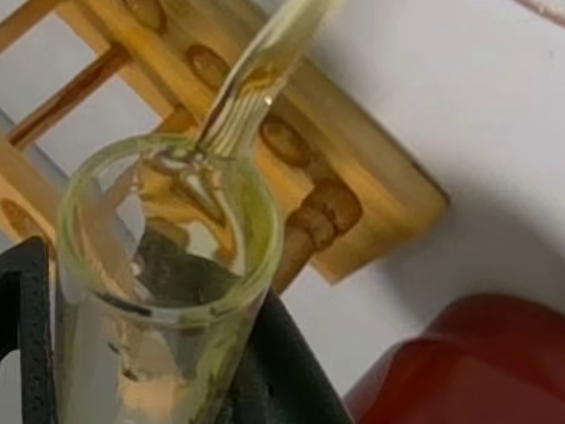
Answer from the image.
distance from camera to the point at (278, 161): 11 inches.
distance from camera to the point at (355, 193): 11 inches.
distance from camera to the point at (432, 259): 12 inches.
